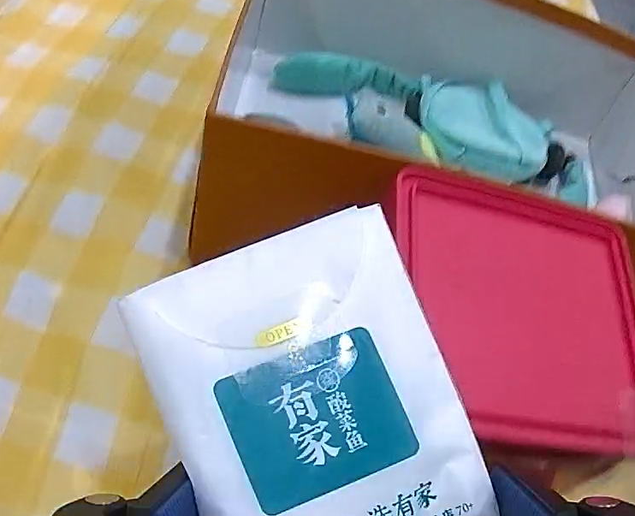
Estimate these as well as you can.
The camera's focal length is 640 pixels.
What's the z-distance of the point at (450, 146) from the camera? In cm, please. 41.8
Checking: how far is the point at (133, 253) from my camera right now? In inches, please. 13.8
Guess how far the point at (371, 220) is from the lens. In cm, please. 14.7
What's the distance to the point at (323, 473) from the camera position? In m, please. 0.123
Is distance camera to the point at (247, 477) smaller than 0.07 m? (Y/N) N.
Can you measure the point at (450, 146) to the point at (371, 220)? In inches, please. 11.4
